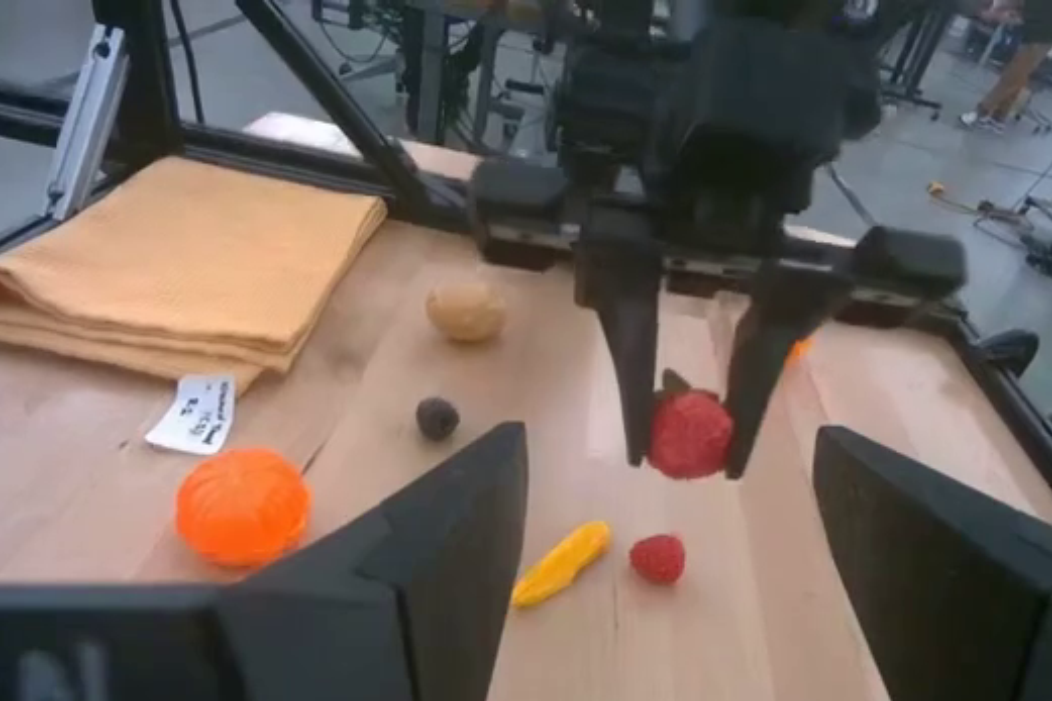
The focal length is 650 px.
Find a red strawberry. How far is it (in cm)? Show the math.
Position in the image: (657, 556)
Endpoints: (630, 559), (683, 559)
Size in pixels = 683 − 630 = 53 px
Physical size ≈ 2.6 cm
Depth = focal length × physical size / size in pixels = 650 × 2.6 / 53 = 31.9 cm
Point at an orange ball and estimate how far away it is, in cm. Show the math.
Position in the image: (245, 495)
Endpoints: (243, 451), (243, 566)
Size in pixels = 566 − 451 = 115 px
Physical size ≈ 4.9 cm
Depth = focal length × physical size / size in pixels = 650 × 4.9 / 115 = 27.7 cm
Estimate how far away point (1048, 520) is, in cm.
43.0
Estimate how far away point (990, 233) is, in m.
3.696
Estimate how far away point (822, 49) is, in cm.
20.5
